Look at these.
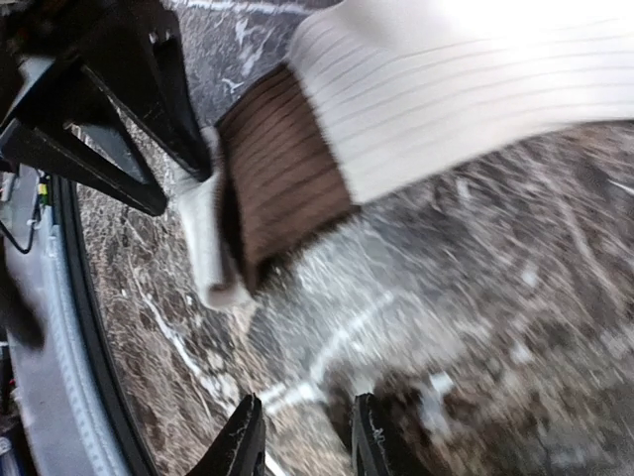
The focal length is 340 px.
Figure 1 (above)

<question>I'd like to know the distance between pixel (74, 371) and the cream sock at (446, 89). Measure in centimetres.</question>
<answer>The 3D distance between pixel (74, 371) and the cream sock at (446, 89) comes to 32.8 centimeters.</answer>
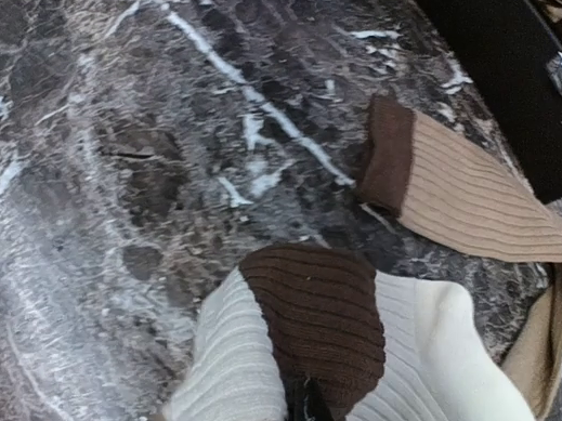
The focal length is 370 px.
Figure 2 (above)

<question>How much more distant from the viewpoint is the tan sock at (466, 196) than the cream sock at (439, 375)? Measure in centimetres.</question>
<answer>The extra depth of the tan sock at (466, 196) over the cream sock at (439, 375) is 5.2 centimeters.</answer>
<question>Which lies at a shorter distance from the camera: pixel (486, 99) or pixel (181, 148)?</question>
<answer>Pixel (486, 99) and pixel (181, 148) differ in depth, and the closer of them is pixel (181, 148).</answer>
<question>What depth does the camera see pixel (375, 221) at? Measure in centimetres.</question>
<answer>The distance from the camera to pixel (375, 221) is 18.1 centimeters.</answer>
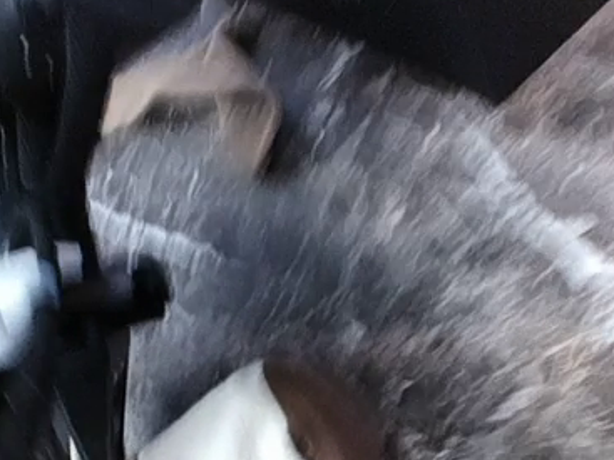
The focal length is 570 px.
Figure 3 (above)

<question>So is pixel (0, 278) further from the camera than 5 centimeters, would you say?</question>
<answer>yep</answer>
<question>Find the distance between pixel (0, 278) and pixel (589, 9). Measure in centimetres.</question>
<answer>The distance from pixel (0, 278) to pixel (589, 9) is 26.8 centimeters.</answer>
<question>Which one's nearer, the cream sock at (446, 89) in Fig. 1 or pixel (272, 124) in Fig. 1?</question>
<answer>Looking at the cream sock at (446, 89) in Fig. 1 and pixel (272, 124) in Fig. 1, what sits nearer the lens is the cream sock at (446, 89) in Fig. 1.</answer>
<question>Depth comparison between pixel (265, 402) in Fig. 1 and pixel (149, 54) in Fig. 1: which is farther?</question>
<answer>Between pixel (265, 402) in Fig. 1 and pixel (149, 54) in Fig. 1, the object deeper in the scene is pixel (265, 402) in Fig. 1.</answer>
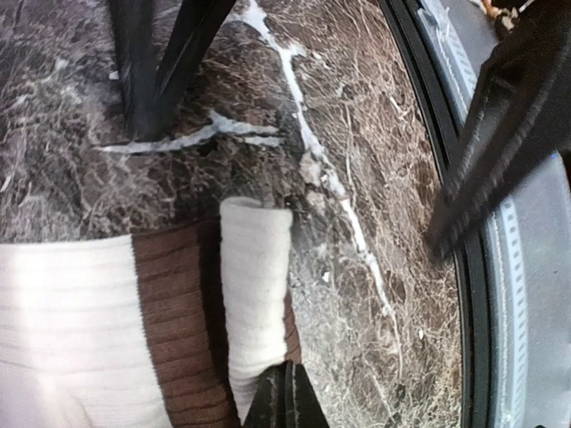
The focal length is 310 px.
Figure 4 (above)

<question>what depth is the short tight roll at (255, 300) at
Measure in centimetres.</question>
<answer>The range from the camera to the short tight roll at (255, 300) is 8.3 centimeters.</answer>
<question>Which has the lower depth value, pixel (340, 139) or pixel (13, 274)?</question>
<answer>Comparing pixel (340, 139) with pixel (13, 274), the nearer to the camera is pixel (13, 274).</answer>
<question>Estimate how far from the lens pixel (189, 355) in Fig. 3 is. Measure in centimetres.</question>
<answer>Measured from the camera, pixel (189, 355) in Fig. 3 is 25.1 centimeters away.</answer>
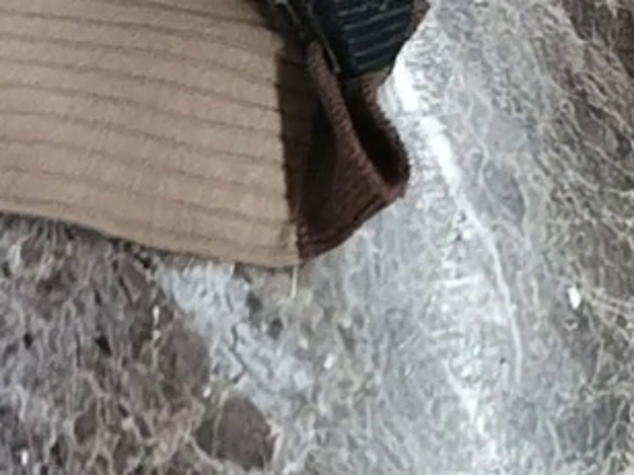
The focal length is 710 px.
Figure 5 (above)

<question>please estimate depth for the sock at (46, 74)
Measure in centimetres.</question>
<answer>By my estimate, the sock at (46, 74) is 15.5 centimeters from the camera.</answer>
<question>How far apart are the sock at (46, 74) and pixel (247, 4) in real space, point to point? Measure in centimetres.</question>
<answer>As the crow flies, the sock at (46, 74) to pixel (247, 4) is 5.1 centimeters.</answer>
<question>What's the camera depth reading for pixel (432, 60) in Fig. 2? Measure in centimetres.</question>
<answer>From where the picture was taken, pixel (432, 60) in Fig. 2 is about 23.3 centimeters away.</answer>
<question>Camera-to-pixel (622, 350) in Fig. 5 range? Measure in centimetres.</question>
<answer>Measured from the camera, pixel (622, 350) in Fig. 5 is 16.8 centimeters away.</answer>
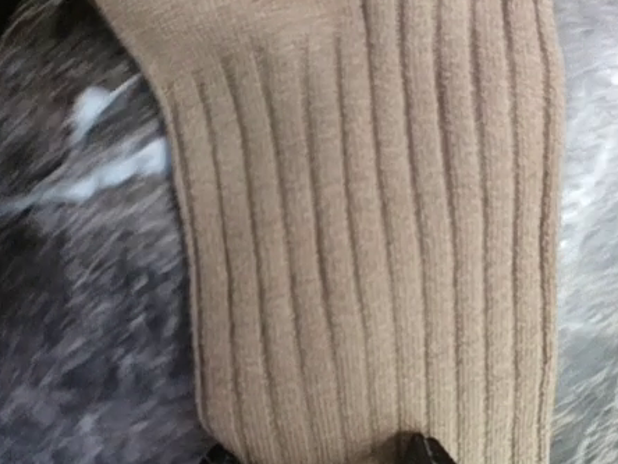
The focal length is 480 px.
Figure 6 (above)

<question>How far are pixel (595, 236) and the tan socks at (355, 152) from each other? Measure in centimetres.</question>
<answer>The real-world distance between pixel (595, 236) and the tan socks at (355, 152) is approximately 5.7 centimeters.</answer>
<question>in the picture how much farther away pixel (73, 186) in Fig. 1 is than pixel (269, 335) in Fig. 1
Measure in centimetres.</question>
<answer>Compared with pixel (269, 335) in Fig. 1, pixel (73, 186) in Fig. 1 is farther from the lens by 15.4 centimeters.</answer>
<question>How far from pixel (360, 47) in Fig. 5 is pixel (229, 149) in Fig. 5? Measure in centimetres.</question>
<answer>The segment joining pixel (229, 149) in Fig. 5 and pixel (360, 47) in Fig. 5 has a length of 3.8 centimeters.</answer>
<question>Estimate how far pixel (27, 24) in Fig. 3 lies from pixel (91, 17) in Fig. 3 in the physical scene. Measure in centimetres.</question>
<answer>Pixel (91, 17) in Fig. 3 and pixel (27, 24) in Fig. 3 are 2.3 centimeters apart.</answer>
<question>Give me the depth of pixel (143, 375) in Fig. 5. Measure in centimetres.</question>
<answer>Seen from the camera, pixel (143, 375) in Fig. 5 lies at a depth of 15.1 centimeters.</answer>
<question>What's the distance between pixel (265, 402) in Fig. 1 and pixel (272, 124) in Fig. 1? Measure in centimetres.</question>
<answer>The distance separating pixel (265, 402) in Fig. 1 and pixel (272, 124) in Fig. 1 is roughly 10.8 centimeters.</answer>
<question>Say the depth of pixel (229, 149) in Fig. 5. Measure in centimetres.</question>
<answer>The image puts pixel (229, 149) in Fig. 5 at a depth of 16.0 centimeters.</answer>
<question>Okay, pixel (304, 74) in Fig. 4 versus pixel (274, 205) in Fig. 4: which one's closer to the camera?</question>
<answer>Of pixel (304, 74) in Fig. 4 and pixel (274, 205) in Fig. 4, the lower depth value goes to pixel (274, 205) in Fig. 4.</answer>
